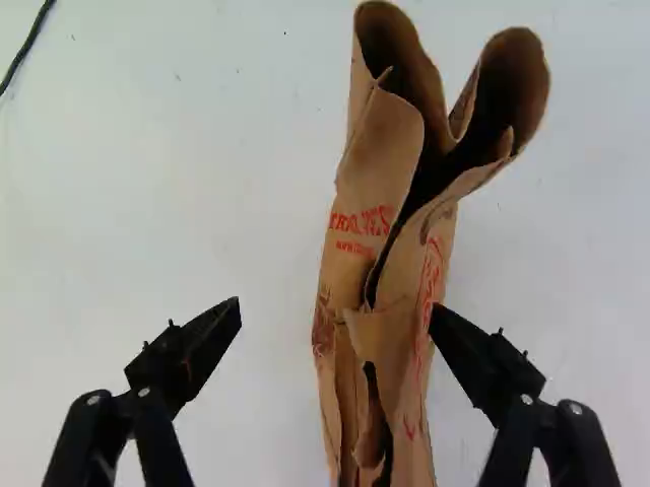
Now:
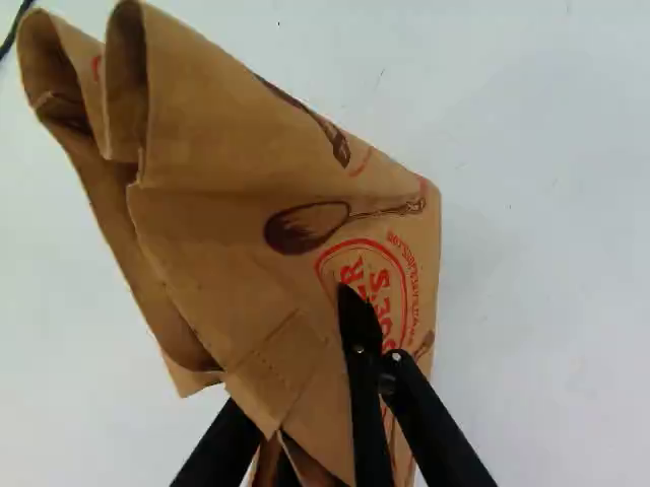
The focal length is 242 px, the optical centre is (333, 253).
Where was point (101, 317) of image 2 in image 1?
[116, 307]
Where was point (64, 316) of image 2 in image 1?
[81, 306]
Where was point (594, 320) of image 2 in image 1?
[577, 309]
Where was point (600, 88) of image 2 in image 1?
[584, 94]
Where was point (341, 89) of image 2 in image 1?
[343, 95]
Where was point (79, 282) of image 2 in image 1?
[96, 274]
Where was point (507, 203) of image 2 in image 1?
[495, 201]
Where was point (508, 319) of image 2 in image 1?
[496, 308]
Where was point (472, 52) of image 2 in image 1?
[464, 60]
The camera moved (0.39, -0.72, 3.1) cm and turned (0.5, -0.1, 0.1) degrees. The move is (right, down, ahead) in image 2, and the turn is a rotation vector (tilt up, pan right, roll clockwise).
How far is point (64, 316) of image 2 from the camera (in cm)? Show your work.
Match in image 1: (81, 306)
Lens distortion: too large to triangulate
Depth ≈ 44.9 cm
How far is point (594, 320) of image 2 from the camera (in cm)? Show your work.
Match in image 1: (577, 309)
Lens distortion: too large to triangulate
Depth ≈ 36.9 cm
